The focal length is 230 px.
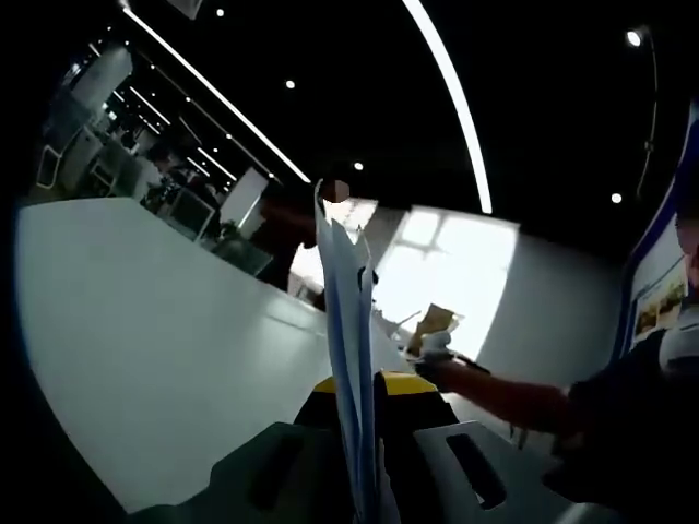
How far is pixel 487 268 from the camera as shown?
2497mm

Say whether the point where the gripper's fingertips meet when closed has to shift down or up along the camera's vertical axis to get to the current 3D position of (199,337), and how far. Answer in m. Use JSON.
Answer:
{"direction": "down", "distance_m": 0.030}

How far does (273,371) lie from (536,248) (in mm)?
2995

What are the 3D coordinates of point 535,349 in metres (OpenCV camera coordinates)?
(1.684, 0.853, 1.720)

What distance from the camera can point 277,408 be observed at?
0.168 m

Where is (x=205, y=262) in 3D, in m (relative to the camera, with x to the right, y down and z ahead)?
(-0.495, -0.004, 0.589)

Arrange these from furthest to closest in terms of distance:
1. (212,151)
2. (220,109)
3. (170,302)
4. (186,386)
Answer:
(212,151)
(220,109)
(170,302)
(186,386)

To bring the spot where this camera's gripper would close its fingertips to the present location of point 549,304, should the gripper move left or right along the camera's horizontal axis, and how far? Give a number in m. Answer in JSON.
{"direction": "right", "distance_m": 1.957}

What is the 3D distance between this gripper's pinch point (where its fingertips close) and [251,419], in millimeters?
108

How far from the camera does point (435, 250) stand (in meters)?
3.011

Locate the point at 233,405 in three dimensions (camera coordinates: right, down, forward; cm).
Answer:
(-10.3, 11.0, 13.2)

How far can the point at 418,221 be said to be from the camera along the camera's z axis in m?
3.430

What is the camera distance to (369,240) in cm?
372.0

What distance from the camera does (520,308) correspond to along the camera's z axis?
203.9 centimetres

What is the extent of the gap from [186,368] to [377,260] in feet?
10.822

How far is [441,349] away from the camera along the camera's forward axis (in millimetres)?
498

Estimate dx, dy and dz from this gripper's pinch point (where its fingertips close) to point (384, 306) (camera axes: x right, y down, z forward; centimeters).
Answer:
(24.4, 49.0, 280.3)

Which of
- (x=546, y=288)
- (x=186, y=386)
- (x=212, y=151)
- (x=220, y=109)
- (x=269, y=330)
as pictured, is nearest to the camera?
(x=186, y=386)

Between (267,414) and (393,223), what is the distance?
143.70 inches

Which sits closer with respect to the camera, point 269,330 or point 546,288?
point 269,330

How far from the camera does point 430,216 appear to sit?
337.5 cm

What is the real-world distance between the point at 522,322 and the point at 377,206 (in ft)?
10.064

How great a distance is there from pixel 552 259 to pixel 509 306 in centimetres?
82.3

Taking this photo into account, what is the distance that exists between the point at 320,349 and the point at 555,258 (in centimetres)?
282.0

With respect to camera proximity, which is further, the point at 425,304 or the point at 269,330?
the point at 425,304

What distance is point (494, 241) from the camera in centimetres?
262.6

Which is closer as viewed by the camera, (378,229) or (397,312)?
(397,312)
